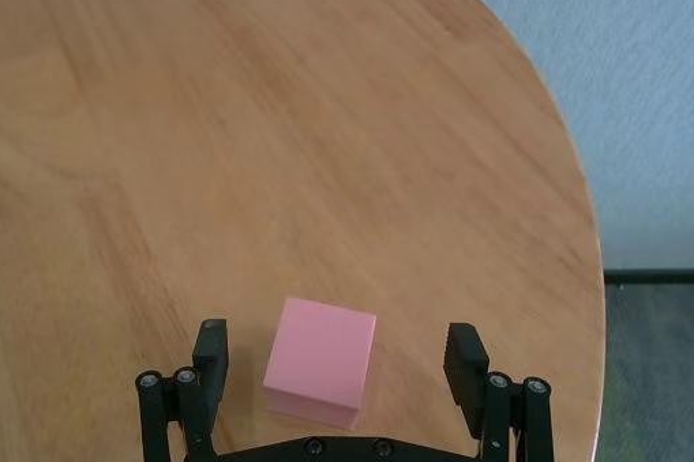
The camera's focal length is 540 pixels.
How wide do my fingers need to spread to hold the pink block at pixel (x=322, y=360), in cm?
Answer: Approximately 3.0 centimetres
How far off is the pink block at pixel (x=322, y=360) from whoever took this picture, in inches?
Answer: Approximately 6.5 inches
